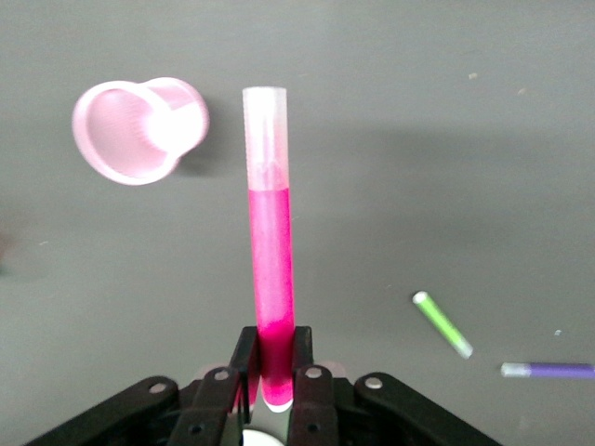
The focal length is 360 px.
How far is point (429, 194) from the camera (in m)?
0.42
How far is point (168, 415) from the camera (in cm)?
10.7
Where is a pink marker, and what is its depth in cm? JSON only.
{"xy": [265, 102], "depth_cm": 12.5}
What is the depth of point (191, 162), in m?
0.42
